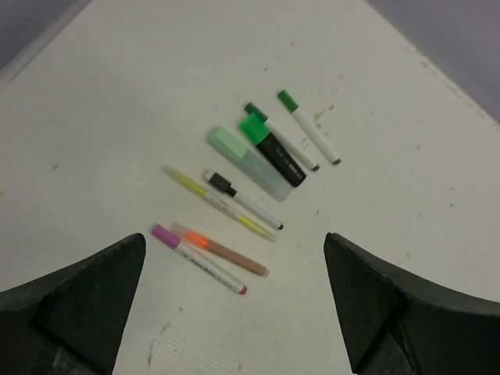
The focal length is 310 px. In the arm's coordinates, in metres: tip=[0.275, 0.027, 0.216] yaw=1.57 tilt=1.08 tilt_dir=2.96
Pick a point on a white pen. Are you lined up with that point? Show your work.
White pen: pixel (214, 179)
Going straight down, the gripper lands at: (184, 246)
Offset right in the picture ≈ 0.028 m
Offset up in the picture ≈ 0.075 m
Picture right, in the arm's axes = (cos(yaw), sin(yaw)) = (cos(1.57), sin(1.57)) = (0.001, 1.000)
Picture up, in the arm's axes = (-sin(yaw), cos(yaw)) = (-1.000, 0.001)
Move = offset right × picture right + offset up × picture up = 0.028 × (0.001, 1.000) + 0.075 × (-1.000, 0.001) = (-0.075, 0.028) m
Goal = tip + move = (0.275, 0.027) + (-0.075, 0.028) = (0.200, 0.055) m
Distance to move = √((-0.075)² + 0.028²) = 0.080 m
Lined up (within 0.02 m)? 0.080 ≥ 0.02, so no
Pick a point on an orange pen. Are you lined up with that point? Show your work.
Orange pen: pixel (191, 236)
Going straight down, the gripper lands at: (184, 246)
Offset right in the picture ≈ 0.007 m
Offset up in the picture ≈ 0.012 m
Picture right, in the arm's axes = (cos(yaw), sin(yaw)) = (cos(1.57), sin(1.57)) = (0.001, 1.000)
Picture up, in the arm's axes = (-sin(yaw), cos(yaw)) = (-1.000, 0.001)
Move = offset right × picture right + offset up × picture up = 0.007 × (0.001, 1.000) + 0.012 × (-1.000, 0.001) = (-0.012, 0.007) m
Goal = tip + move = (0.275, 0.027) + (-0.012, 0.007) = (0.263, 0.034) m
Distance to move = √((-0.012)² + 0.007²) = 0.014 m
Lined up (within 0.02 m)? 0.014 < 0.02, so yes
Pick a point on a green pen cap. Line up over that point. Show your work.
Green pen cap: pixel (283, 95)
Going straight down, the gripper lands at: (184, 246)
Offset right in the picture ≈ 0.115 m
Offset up in the picture ≈ 0.194 m
Picture right, in the arm's axes = (cos(yaw), sin(yaw)) = (cos(1.57), sin(1.57)) = (0.001, 1.000)
Picture up, in the arm's axes = (-sin(yaw), cos(yaw)) = (-1.000, 0.001)
Move = offset right × picture right + offset up × picture up = 0.115 × (0.001, 1.000) + 0.194 × (-1.000, 0.001) = (-0.194, 0.115) m
Goal = tip + move = (0.275, 0.027) + (-0.194, 0.115) = (0.081, 0.142) m
Distance to move = √((-0.194)² + 0.115²) = 0.226 m
Lined up already (within 0.02 m)? 0.226 ≥ 0.02, so no
